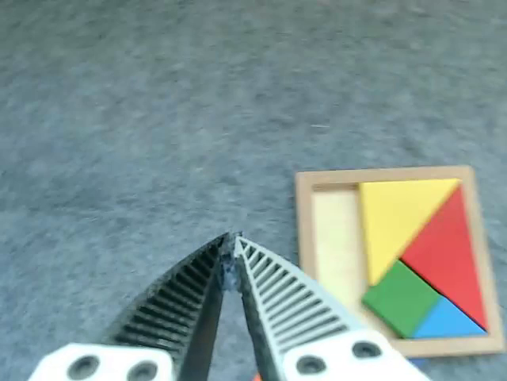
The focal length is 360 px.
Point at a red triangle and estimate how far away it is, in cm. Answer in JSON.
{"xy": [439, 254], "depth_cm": 23.2}
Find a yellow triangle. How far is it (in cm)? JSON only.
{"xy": [397, 208], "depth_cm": 23.9}
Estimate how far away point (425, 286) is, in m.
0.225
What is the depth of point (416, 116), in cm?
26.6
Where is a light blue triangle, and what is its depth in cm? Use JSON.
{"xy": [446, 321], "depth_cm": 22.1}
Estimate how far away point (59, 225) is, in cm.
24.7
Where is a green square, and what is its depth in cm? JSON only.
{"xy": [402, 299], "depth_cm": 22.3}
